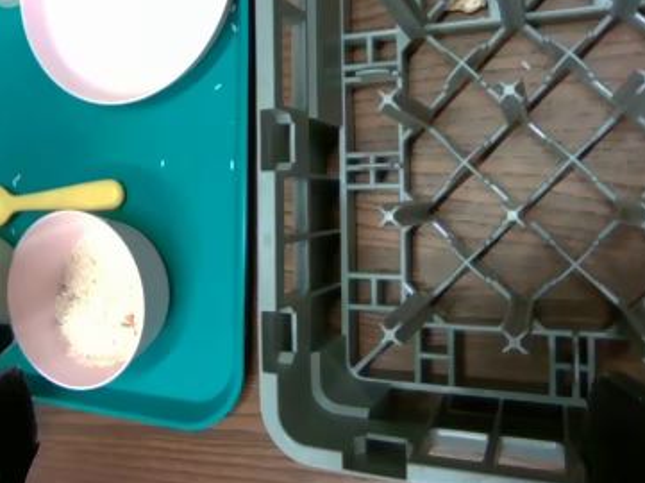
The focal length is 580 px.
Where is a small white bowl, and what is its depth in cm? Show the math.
Location: (45, 249)
Edge pixels: (89, 215), (89, 389)
Size in pixels = 389 - 215 = 174 px
Physical size: about 11.5 cm
Distance from the camera = focal length * physical size / size in pixels = 580 * 11.5 / 174 = 38.3 cm
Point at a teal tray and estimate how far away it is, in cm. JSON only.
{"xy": [20, 136], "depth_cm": 46.7}
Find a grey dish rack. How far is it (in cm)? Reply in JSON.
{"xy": [331, 61], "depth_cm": 33.4}
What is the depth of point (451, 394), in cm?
32.3
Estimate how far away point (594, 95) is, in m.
0.31
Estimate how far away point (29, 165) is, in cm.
46.3
